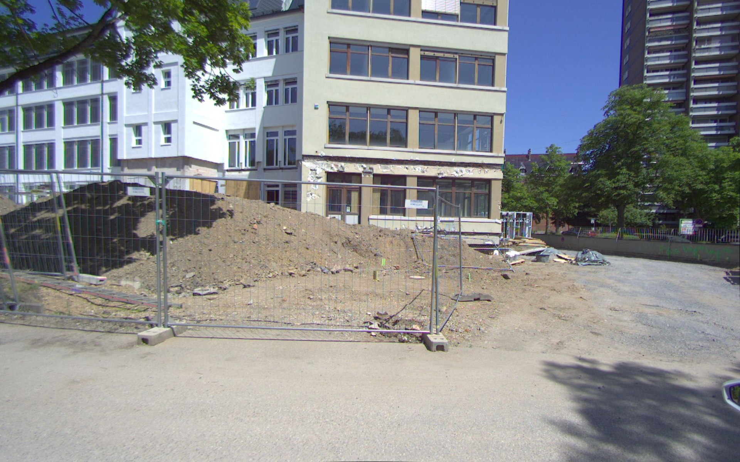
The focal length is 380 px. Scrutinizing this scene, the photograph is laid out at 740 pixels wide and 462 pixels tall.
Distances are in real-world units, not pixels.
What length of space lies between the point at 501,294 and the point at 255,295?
535cm

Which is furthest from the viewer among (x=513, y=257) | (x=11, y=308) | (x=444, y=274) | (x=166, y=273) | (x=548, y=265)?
(x=513, y=257)

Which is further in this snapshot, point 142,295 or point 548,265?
point 548,265

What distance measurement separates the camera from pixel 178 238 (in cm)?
981

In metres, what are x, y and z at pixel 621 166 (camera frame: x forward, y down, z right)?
(29.41, -5.01, 19.30)

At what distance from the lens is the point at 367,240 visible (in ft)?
45.9

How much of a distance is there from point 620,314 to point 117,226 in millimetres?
11759

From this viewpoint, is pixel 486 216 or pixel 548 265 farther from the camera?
pixel 486 216

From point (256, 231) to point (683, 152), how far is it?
33.2 m

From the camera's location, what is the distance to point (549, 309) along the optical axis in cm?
712

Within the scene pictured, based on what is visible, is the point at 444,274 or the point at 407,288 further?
the point at 444,274

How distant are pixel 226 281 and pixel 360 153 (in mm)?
16376

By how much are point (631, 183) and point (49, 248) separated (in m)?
36.0

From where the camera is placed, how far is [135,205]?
1050 centimetres

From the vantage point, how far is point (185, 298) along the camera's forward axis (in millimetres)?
6774

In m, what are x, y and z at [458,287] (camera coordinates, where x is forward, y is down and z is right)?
(8.86, 1.21, 2.00)

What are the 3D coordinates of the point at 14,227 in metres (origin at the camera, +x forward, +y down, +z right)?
(9.74, -0.15, -9.19)

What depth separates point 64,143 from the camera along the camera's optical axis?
128ft

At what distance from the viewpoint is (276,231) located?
11.5 meters

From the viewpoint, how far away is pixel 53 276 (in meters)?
7.45

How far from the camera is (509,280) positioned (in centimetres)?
1087

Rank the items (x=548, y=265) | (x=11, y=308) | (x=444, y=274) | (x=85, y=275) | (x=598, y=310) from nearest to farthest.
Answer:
(x=11, y=308), (x=85, y=275), (x=598, y=310), (x=444, y=274), (x=548, y=265)

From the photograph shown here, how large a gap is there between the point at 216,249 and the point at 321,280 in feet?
9.69
